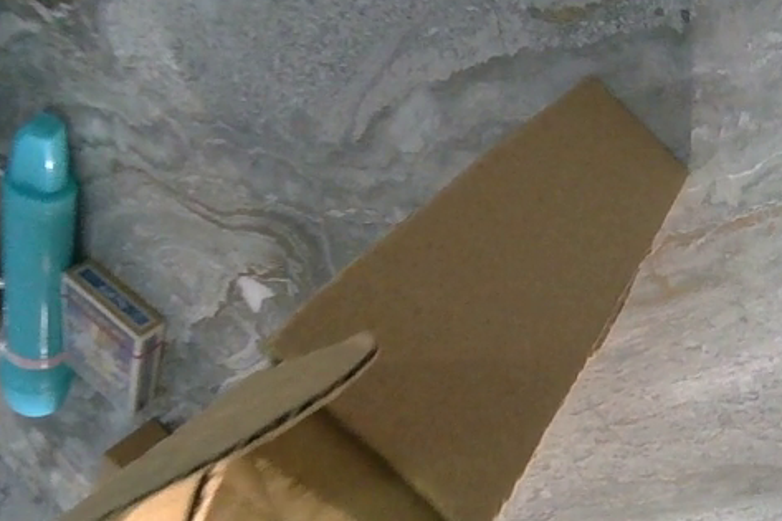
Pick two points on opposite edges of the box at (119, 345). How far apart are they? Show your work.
Actual size ≈ 6.9 cm
Edge pixels: (61, 295), (155, 376)
Size in the image = √((155 − 61)² + (376 − 295)²) = 124 px
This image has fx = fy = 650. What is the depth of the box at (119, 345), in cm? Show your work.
Depth = focal length × actual size ÷ size in the image = 650 × 6.9 ÷ 124 = 36.2 cm
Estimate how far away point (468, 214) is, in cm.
12.5
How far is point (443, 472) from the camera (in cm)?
9.2
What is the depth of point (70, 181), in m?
0.325
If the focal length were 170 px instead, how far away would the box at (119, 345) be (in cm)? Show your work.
Depth = focal length × actual size ÷ size in the image = 170 × 6.9 ÷ 124 = 9.5 cm
